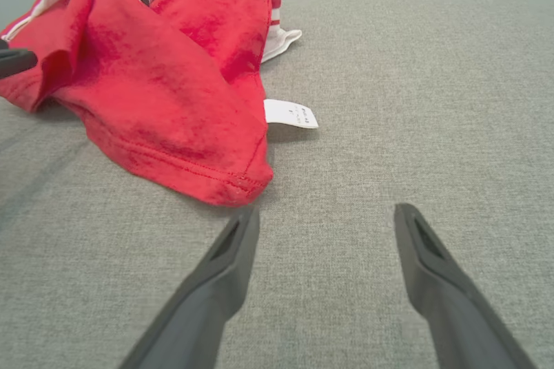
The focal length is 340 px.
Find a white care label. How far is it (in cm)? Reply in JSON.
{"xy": [288, 113], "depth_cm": 21.0}
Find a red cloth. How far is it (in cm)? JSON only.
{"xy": [150, 67], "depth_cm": 20.4}
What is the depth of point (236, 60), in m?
0.24
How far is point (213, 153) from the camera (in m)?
0.18
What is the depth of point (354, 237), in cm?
17.3
